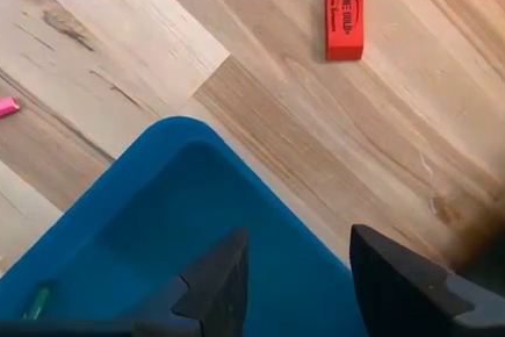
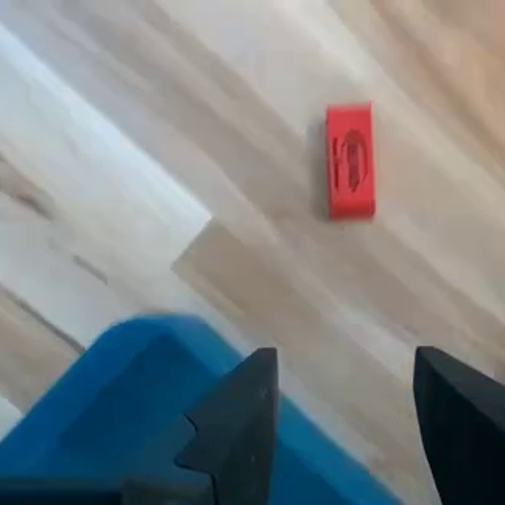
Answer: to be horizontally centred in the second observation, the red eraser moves left.
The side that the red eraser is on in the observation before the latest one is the right.
